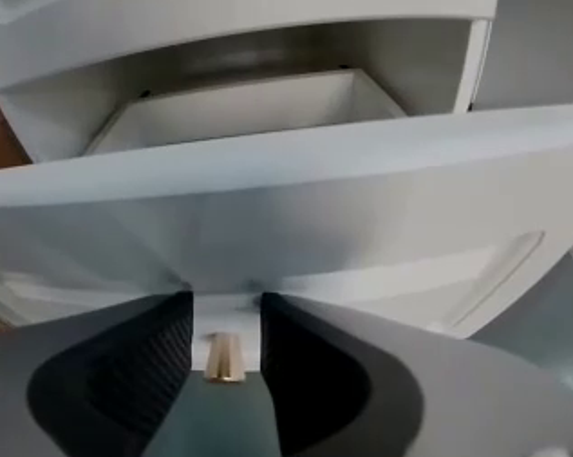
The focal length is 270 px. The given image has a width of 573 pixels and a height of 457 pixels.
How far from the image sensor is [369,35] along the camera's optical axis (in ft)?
0.98

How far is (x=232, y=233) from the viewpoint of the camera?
0.296 ft

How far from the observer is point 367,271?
113 mm

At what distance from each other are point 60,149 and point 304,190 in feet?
0.92

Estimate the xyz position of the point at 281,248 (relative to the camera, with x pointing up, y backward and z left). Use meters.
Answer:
(-0.007, -0.098, 0.002)

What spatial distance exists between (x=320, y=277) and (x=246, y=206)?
4.8cm

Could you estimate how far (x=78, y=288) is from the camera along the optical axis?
10.7 centimetres

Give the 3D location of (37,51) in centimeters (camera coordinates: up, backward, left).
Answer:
(10.7, -10.4, 15.8)

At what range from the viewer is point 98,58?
0.391ft

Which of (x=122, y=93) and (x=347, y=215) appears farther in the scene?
(x=122, y=93)

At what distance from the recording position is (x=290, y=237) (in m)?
0.09

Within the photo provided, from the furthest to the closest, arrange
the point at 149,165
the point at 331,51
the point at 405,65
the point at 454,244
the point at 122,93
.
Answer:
the point at 331,51
the point at 122,93
the point at 405,65
the point at 454,244
the point at 149,165

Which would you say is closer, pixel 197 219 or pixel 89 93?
pixel 197 219

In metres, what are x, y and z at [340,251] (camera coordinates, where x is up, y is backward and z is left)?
(-0.009, -0.103, -0.020)

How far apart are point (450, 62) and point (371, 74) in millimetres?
170

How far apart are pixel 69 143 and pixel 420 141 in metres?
0.32

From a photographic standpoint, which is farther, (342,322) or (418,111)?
(418,111)

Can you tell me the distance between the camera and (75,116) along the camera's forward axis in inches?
8.98

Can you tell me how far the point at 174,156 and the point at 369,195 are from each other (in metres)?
0.06

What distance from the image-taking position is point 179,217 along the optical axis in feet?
0.27

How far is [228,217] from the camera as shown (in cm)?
8.4

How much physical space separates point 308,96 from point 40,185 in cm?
33.5

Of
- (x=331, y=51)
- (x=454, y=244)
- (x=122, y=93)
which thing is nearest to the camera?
(x=454, y=244)
